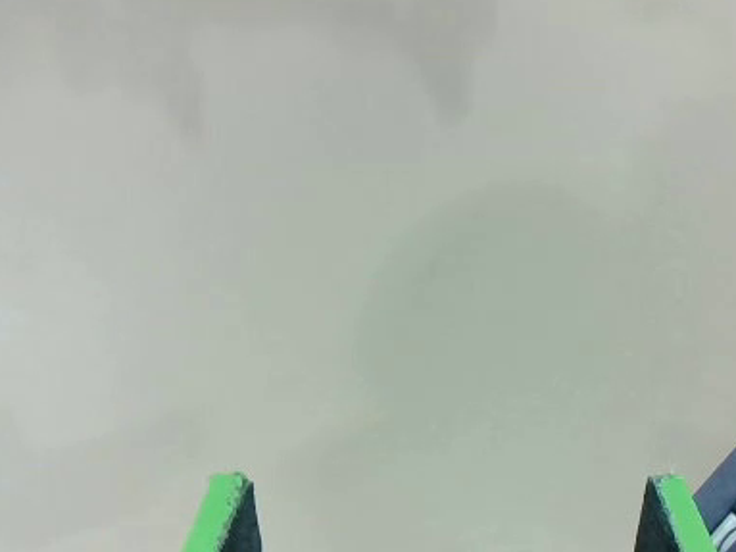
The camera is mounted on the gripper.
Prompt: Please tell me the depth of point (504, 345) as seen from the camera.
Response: 272 mm.

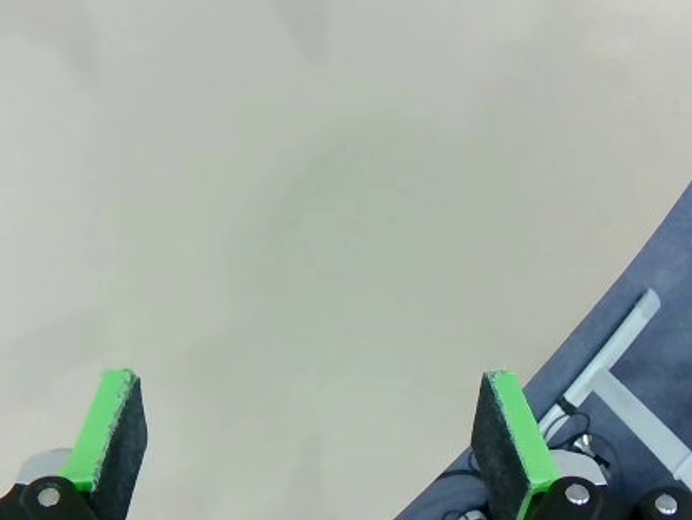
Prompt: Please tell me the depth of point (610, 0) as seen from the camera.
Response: 260 mm.

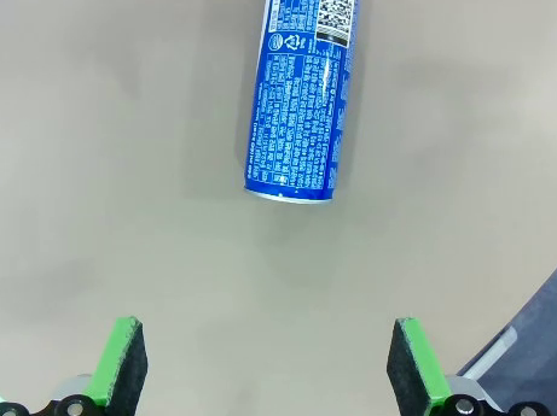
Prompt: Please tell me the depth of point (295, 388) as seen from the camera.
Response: 315 mm.

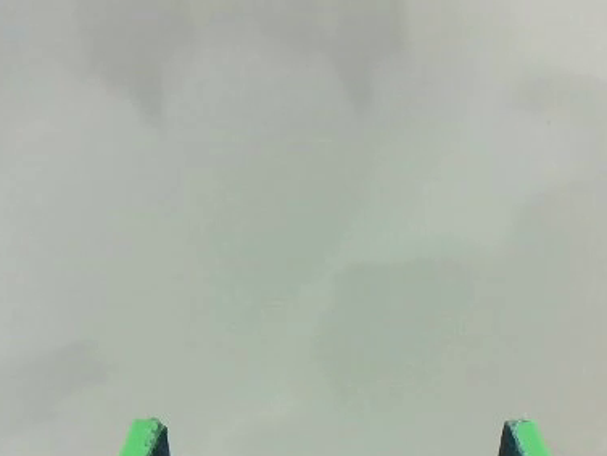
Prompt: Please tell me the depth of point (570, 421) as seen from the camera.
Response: 302 mm.

